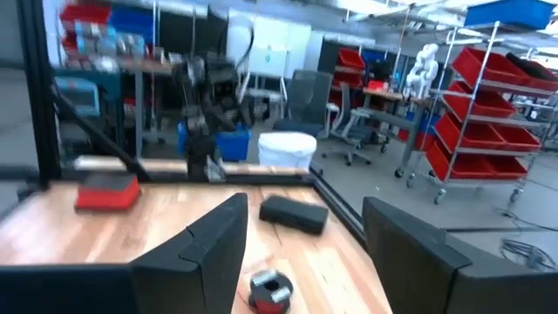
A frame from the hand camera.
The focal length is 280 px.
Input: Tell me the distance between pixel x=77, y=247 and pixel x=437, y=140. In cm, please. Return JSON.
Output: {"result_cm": 333.6}
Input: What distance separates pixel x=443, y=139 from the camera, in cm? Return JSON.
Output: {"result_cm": 292.2}
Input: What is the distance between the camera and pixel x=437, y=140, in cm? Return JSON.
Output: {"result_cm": 308.3}
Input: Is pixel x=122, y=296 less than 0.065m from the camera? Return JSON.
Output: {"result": true}
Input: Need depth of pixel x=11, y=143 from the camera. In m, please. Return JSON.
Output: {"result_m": 2.729}
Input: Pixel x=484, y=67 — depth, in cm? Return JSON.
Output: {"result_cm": 253.7}
